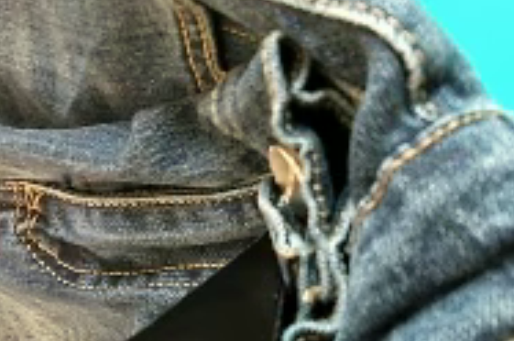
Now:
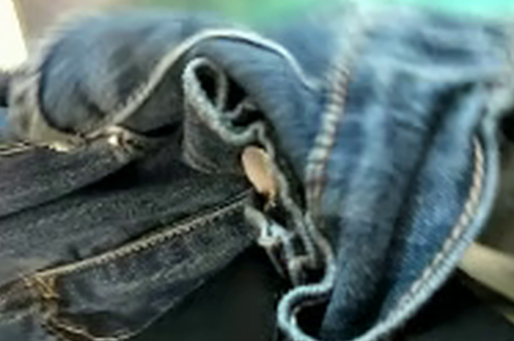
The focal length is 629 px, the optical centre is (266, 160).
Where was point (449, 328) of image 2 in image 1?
on the gripper
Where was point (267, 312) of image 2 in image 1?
on the gripper
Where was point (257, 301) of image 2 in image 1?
on the gripper
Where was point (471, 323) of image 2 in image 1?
on the gripper
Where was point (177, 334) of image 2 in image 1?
on the gripper
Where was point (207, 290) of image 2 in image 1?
on the gripper
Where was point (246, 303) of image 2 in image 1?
on the gripper
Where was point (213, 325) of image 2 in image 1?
on the gripper
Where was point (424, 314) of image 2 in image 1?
on the gripper
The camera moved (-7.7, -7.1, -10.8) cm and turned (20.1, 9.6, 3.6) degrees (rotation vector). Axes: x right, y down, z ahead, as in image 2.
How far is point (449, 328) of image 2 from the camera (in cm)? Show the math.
Same point in image 1: it moves with the camera, so can't triangulate
Depth by eye ~ 10.5 cm
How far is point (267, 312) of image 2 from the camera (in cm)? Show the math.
Same point in image 1: it moves with the camera, so can't triangulate
Depth by eye ~ 11.3 cm
